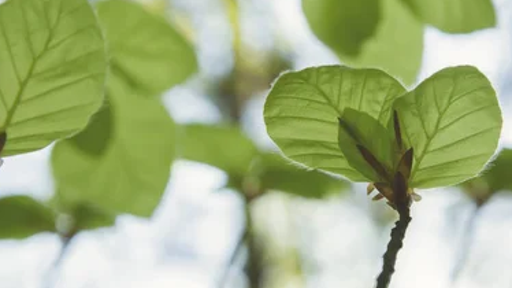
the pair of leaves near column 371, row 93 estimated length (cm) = 6.2
